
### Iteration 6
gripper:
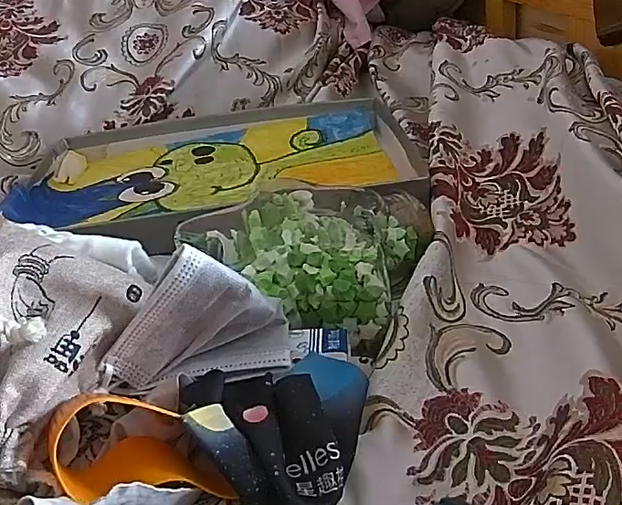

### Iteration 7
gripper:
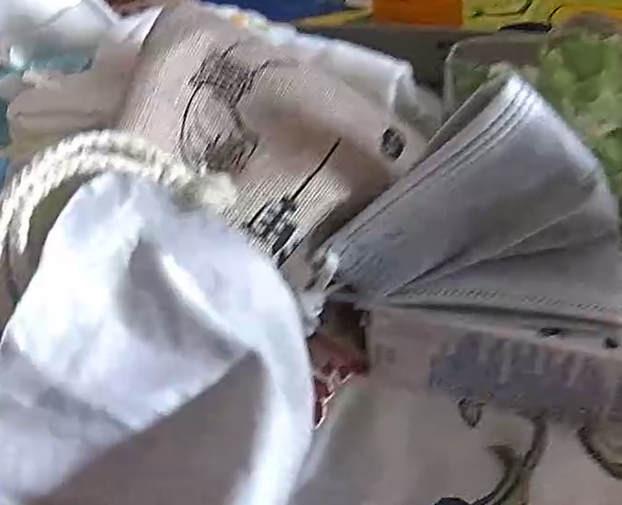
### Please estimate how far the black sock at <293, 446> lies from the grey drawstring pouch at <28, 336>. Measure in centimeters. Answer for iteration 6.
A straight line from the black sock at <293, 446> to the grey drawstring pouch at <28, 336> would be 13.6 centimetres long.

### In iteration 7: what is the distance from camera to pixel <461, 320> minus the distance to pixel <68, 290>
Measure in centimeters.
The front-to-back separation from pixel <68, 290> back to pixel <461, 320> is 5.0 centimetres.

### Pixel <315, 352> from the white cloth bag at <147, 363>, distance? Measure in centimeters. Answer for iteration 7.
A straight line from pixel <315, 352> to the white cloth bag at <147, 363> would be 7.9 centimetres long.

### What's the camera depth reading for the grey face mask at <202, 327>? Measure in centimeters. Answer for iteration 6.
Seen from the camera, the grey face mask at <202, 327> lies at a depth of 34.3 centimetres.

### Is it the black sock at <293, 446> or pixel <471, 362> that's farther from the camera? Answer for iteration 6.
Of the black sock at <293, 446> and pixel <471, 362>, the one with the larger depth is pixel <471, 362>.

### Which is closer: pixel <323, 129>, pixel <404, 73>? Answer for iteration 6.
Comparing pixel <323, 129> with pixel <404, 73>, the nearer to the camera is pixel <323, 129>.

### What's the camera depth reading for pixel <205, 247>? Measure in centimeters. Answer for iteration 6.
From the lens, pixel <205, 247> is about 43.7 centimetres away.

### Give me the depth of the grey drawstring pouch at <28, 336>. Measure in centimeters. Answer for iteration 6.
The grey drawstring pouch at <28, 336> sits 29.8 centimetres from the camera.

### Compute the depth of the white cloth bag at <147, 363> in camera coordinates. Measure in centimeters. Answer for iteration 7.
The white cloth bag at <147, 363> appears at a camera distance of 16.3 centimetres.

